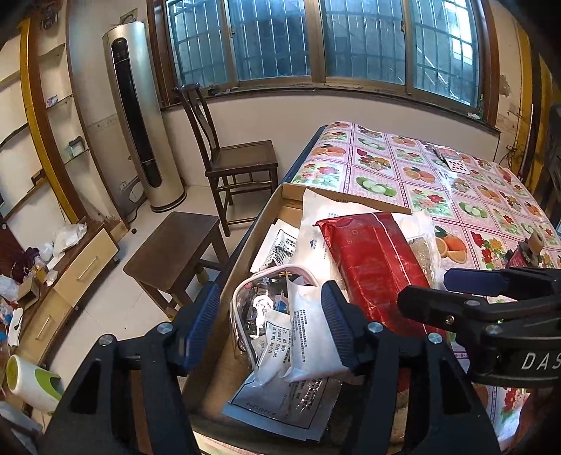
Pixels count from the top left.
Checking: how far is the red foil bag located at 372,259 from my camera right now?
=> Roughly 5.9 inches
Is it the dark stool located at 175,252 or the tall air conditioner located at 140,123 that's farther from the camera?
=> The tall air conditioner
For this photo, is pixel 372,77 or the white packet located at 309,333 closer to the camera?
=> The white packet located at 309,333
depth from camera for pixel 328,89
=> Roughly 44.8 inches
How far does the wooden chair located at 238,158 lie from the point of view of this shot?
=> Roughly 49.8 inches
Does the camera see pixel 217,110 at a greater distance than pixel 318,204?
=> Yes
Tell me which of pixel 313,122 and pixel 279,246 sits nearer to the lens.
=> Pixel 279,246
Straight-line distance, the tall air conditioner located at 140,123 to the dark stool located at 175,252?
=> Roughly 49.2 inches
